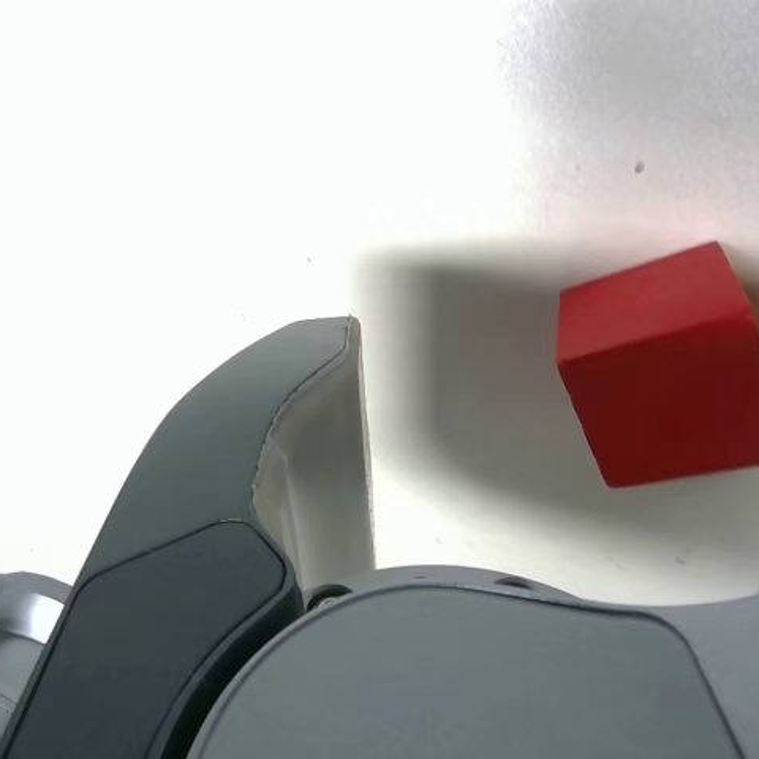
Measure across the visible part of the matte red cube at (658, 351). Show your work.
Real size ≈ 5.3 cm
Opposite edges: (633, 269), (697, 474)
Apparent size = √((697 − 633)² + (474 − 269)²) = 215 px
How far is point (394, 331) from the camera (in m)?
0.193
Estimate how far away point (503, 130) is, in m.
0.153
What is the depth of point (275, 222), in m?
0.185
